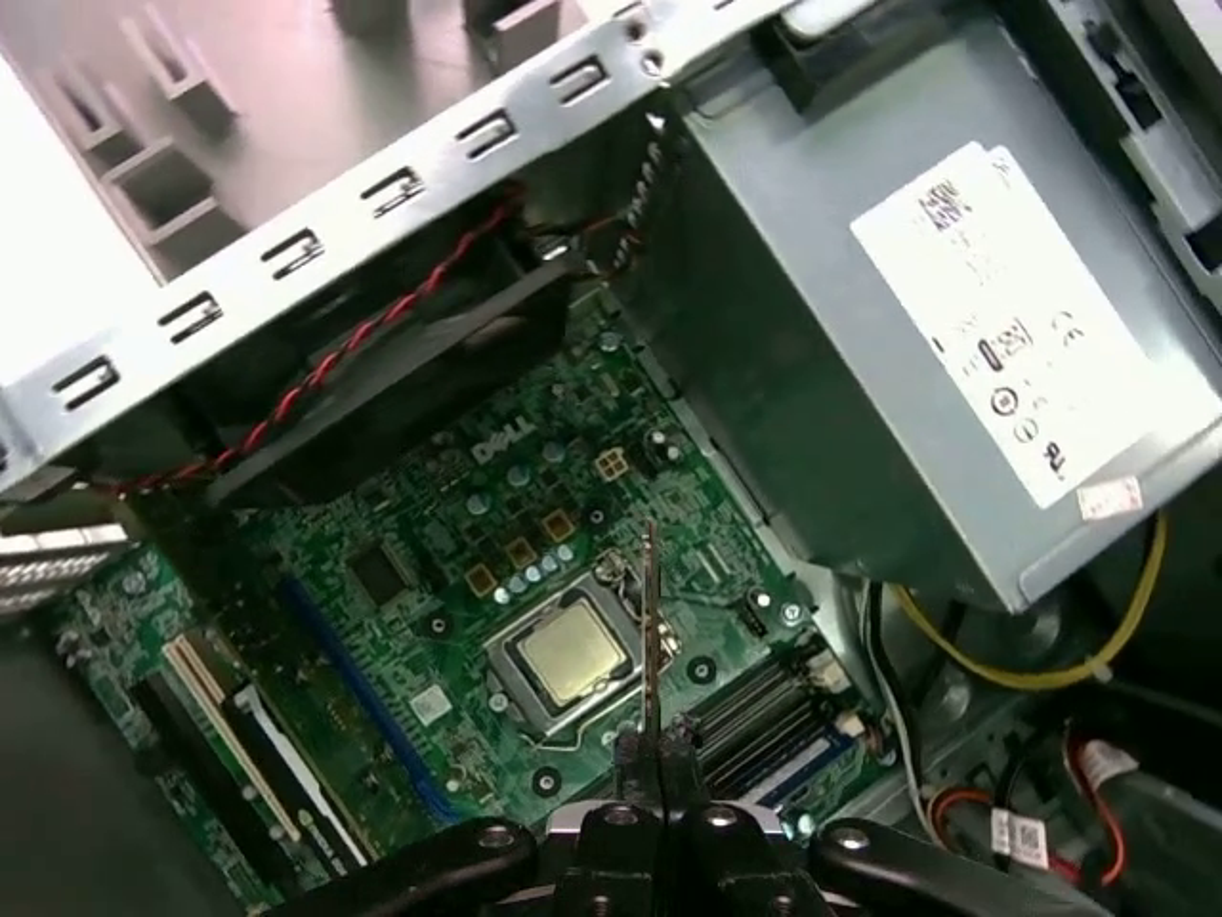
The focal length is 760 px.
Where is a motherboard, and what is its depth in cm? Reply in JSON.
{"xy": [396, 660], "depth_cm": 29.5}
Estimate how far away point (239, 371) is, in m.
0.153
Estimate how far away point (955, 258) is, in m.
0.172
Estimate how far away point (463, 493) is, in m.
0.300
